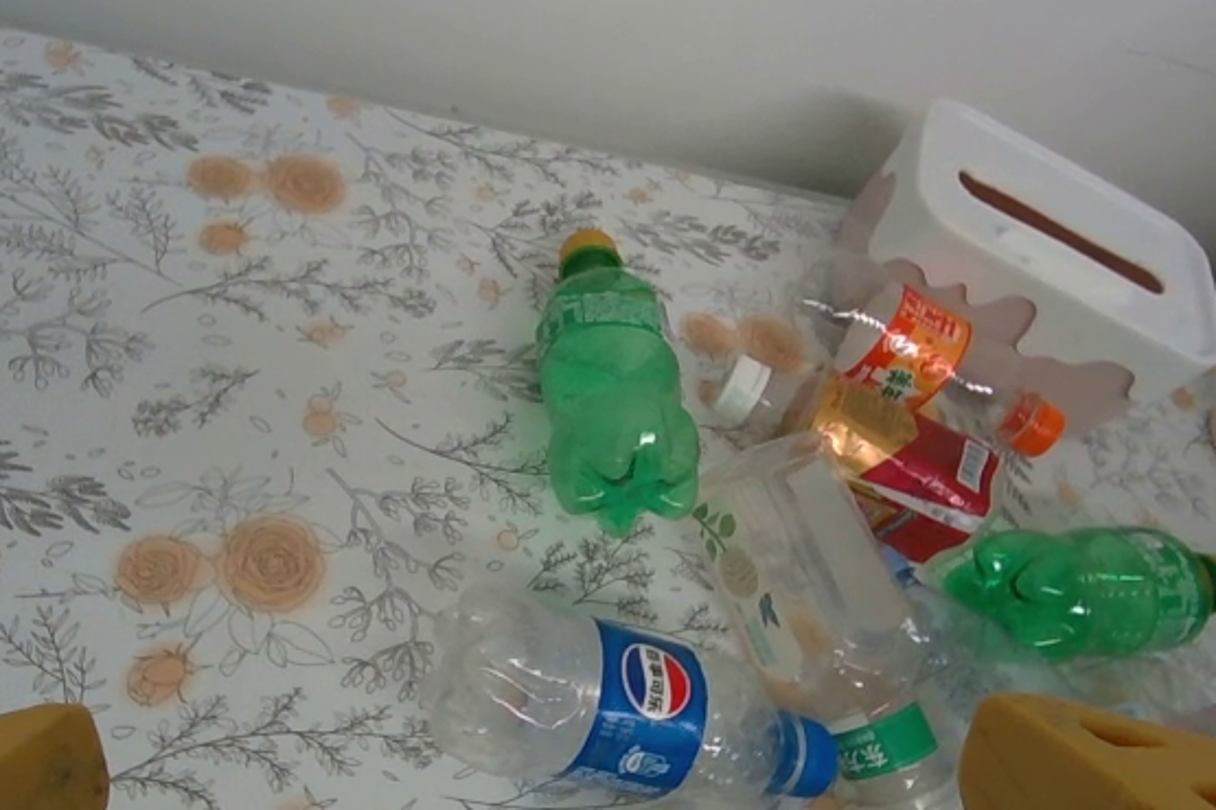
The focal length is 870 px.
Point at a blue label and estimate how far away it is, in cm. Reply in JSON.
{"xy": [643, 745], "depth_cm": 28.3}
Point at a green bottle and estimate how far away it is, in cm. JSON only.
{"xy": [623, 454], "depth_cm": 33.3}
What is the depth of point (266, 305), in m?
0.391
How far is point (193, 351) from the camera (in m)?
0.368
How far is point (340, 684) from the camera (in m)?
0.316
